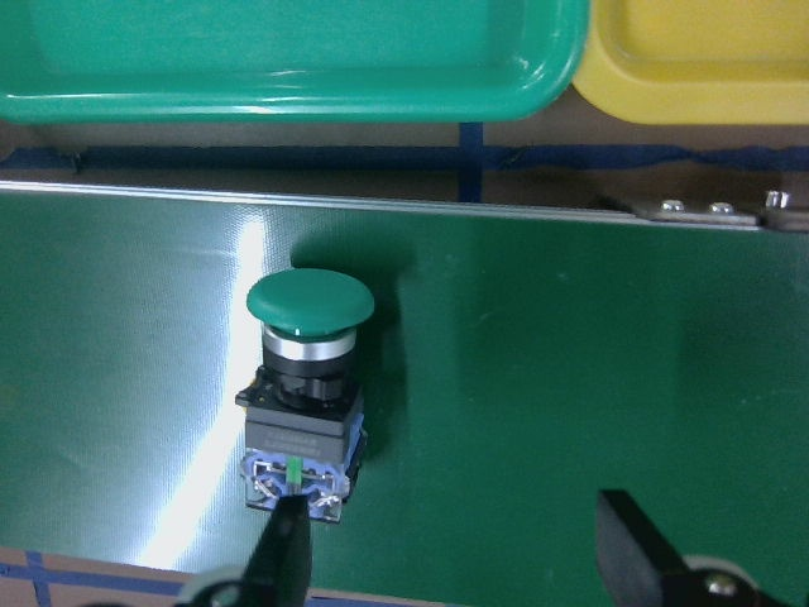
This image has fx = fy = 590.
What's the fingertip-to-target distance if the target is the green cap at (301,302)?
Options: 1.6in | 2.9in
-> 2.9in
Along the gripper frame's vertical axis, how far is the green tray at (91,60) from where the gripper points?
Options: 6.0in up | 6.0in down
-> 6.0in up
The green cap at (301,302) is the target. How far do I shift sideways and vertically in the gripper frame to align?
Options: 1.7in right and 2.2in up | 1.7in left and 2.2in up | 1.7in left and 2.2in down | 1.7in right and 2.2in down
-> 1.7in left and 2.2in up
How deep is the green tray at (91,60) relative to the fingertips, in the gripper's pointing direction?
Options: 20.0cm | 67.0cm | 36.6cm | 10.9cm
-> 10.9cm
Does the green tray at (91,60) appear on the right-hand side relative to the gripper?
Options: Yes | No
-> No
